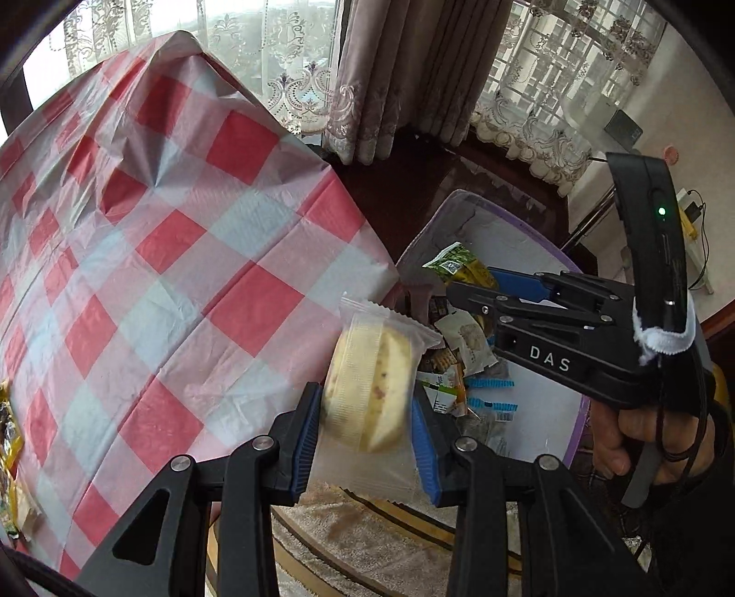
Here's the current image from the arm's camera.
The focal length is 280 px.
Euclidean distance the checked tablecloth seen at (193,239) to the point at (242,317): 4 in
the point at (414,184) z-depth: 51 in
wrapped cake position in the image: (368,391)
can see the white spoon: No
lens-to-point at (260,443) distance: 3 in
